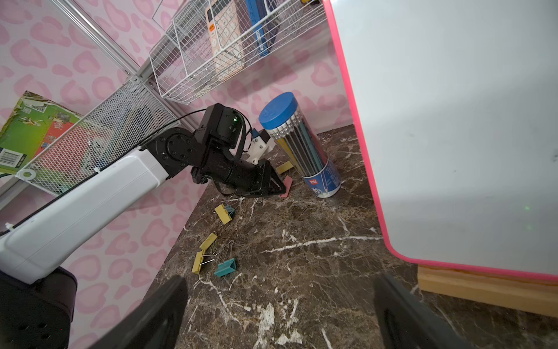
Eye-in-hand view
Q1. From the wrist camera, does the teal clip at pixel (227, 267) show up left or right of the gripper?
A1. left

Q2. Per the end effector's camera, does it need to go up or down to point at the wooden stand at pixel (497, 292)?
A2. down

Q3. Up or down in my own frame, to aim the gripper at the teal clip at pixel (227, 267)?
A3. down

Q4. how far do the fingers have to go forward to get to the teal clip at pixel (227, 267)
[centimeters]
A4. 24.5

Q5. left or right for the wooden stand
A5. right

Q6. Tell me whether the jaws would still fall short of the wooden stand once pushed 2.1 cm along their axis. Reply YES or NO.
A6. YES

